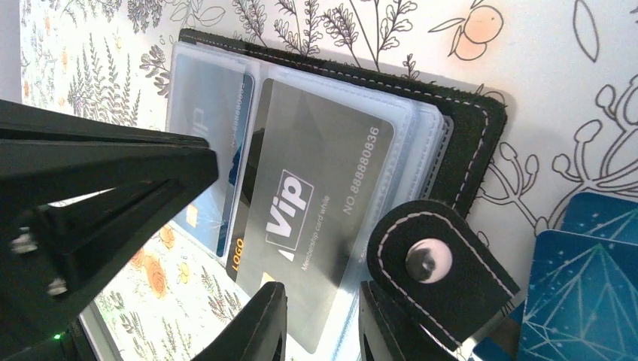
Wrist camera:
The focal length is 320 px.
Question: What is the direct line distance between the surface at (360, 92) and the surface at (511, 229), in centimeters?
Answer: 5.6 cm

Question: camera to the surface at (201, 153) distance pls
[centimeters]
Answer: 12.0 cm

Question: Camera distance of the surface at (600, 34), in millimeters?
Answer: 68 mm

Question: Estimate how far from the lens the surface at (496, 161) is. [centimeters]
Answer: 8.3 cm

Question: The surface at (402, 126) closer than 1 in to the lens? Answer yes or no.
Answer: No

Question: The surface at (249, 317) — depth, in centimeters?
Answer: 7.0 cm

